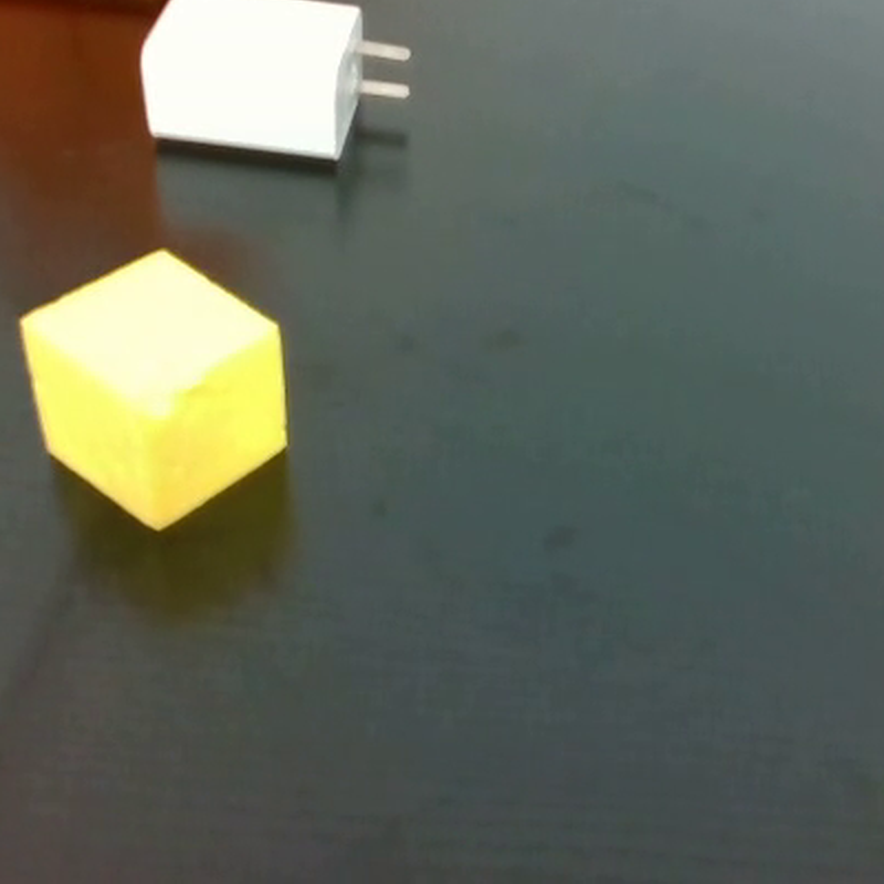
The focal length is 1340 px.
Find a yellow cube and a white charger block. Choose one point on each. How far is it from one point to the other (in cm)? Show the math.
Yellow cube: at (158, 374), depth ~ 25.8 cm
White charger block: at (255, 71), depth ~ 36.4 cm
Gap in the image plane ~ 8.3 cm
Depth gap = 36.4 - 25.8 = 10.6 cm
Straight-line distance = sqrt(gap in the image plane**2 + depth gap**2) = sqrt(8.3**2 + 10.6**2) = 13.5 cm
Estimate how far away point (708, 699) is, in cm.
25.9
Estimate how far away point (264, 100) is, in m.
0.368
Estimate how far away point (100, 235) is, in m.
0.345
